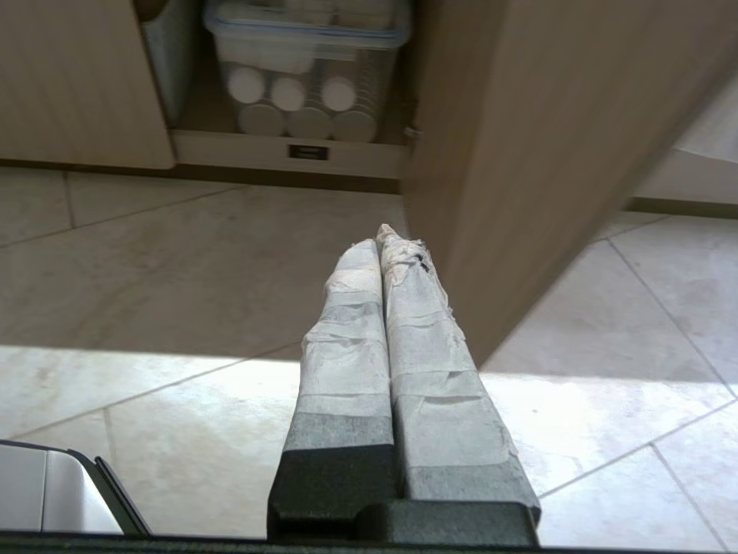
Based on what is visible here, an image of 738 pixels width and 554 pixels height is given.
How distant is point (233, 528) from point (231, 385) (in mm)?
194

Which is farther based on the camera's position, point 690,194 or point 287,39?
point 690,194

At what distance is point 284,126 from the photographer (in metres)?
0.87

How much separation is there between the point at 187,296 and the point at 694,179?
0.93m

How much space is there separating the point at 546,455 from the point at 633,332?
0.952ft

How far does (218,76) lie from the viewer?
36.33 inches

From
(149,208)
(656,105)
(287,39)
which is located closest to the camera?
(656,105)

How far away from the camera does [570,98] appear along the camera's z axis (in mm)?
364

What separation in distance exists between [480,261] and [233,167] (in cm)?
57.9

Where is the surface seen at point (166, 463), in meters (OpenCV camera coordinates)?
(-0.278, 0.256, 0.656)

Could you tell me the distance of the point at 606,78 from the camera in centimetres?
32.7

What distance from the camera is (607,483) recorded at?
0.73 metres

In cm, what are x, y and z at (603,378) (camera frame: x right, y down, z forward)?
(37.8, 16.4, 81.9)

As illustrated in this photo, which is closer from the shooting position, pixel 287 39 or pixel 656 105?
pixel 656 105

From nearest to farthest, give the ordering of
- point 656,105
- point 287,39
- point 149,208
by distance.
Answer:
point 656,105 → point 287,39 → point 149,208

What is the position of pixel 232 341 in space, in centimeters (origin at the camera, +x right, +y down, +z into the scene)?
(-21.6, 10.1, 76.5)

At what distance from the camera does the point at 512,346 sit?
0.83m

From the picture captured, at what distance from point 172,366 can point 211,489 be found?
0.19 metres

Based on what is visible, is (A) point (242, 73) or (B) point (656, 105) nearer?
(B) point (656, 105)

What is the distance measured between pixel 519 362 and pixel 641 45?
0.59 meters

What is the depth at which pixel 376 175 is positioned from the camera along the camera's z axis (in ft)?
3.01

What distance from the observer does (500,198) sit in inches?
19.09

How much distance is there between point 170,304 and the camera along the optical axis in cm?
78.4
